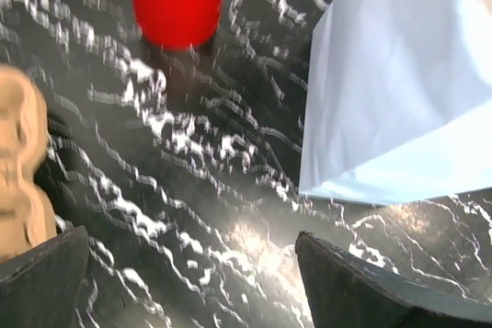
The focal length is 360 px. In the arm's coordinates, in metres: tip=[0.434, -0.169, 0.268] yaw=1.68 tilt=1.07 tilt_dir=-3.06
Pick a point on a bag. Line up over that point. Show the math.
Bag: at (398, 121)
Spot straight below the gripper: (183, 257)
Offset right in the picture ≈ 0.131 m
Offset up in the picture ≈ 0.080 m
Picture right, in the arm's axes = (cos(yaw), sin(yaw)) = (cos(1.68), sin(1.68)) = (-0.109, 0.994)
Picture up, in the arm's axes = (-sin(yaw), cos(yaw)) = (-0.994, -0.109)
Move = offset right * picture right + offset up * picture up = 0.131 * (-0.109, 0.994) + 0.080 * (-0.994, -0.109) = (-0.094, 0.121) m
Goal = tip + move = (0.434, -0.169) + (-0.094, 0.121) = (0.340, -0.048) m
Distance to move = sqrt((-0.094)^2 + 0.121^2) = 0.153 m
Lined up already (within 0.02 m)? 0.153 >= 0.02, so no
